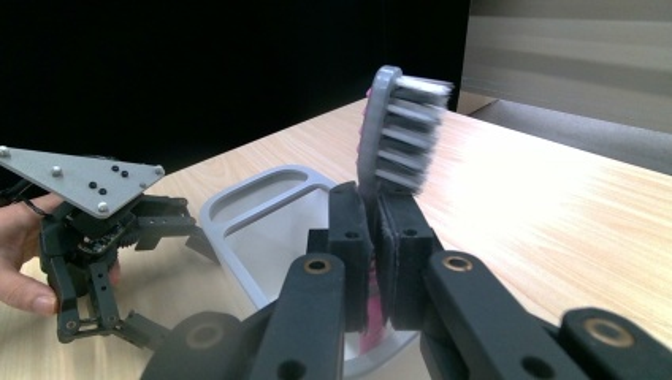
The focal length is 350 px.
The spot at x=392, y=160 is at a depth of 0.094 meters.
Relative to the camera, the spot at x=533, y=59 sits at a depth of 1.378 meters.
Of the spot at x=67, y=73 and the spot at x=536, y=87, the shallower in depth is the spot at x=67, y=73.
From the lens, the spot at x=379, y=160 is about 0.096 meters away.
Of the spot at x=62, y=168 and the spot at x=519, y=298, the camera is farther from the spot at x=519, y=298.
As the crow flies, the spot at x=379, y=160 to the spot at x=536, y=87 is 1.609 meters.
